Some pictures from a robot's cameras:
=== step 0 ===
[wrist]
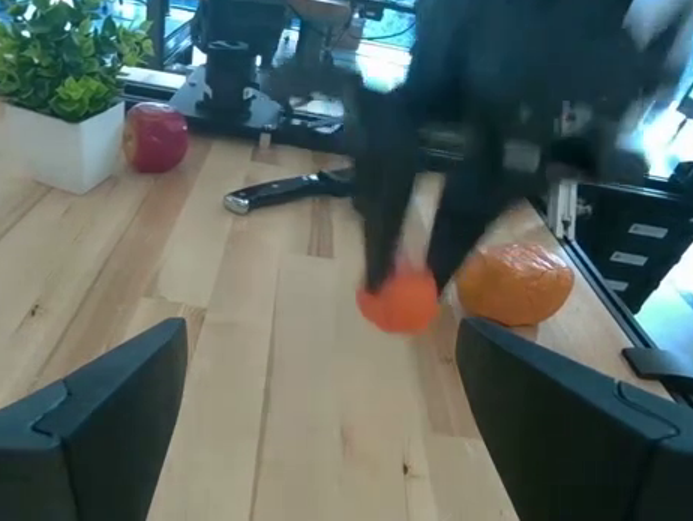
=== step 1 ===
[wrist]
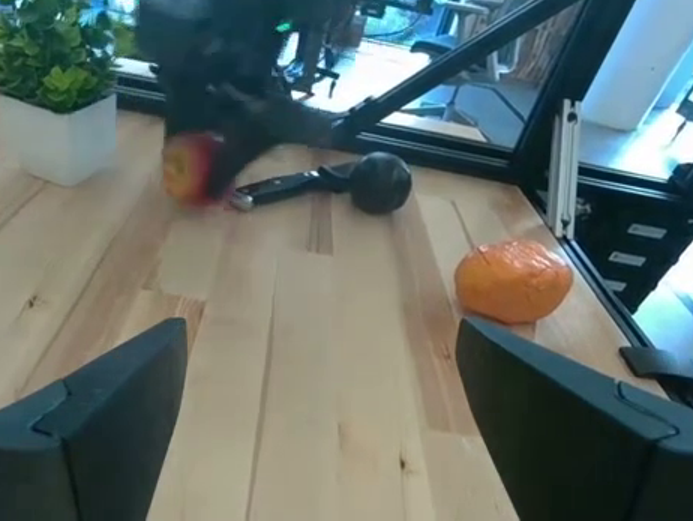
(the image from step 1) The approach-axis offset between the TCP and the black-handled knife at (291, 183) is 355 millimeters.
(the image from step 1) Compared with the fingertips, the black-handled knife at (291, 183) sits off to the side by 7 millimeters to the left.
